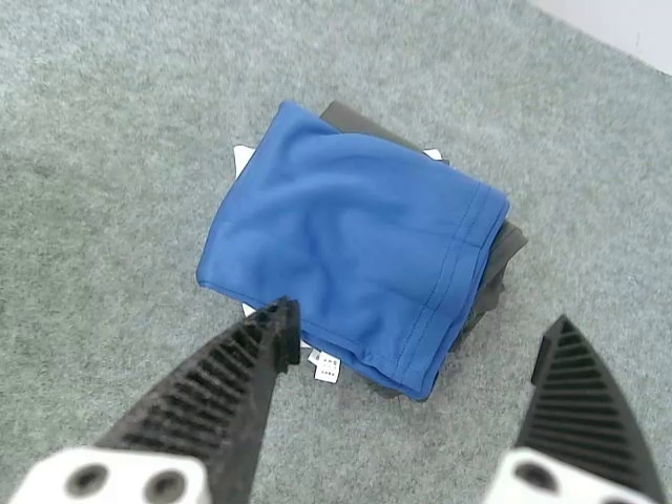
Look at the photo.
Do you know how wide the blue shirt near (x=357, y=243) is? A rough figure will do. 0.16 metres
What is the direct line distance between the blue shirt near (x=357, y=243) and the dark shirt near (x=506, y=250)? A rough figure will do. 0.10 metres
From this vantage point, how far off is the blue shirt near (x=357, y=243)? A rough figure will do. 0.29 metres
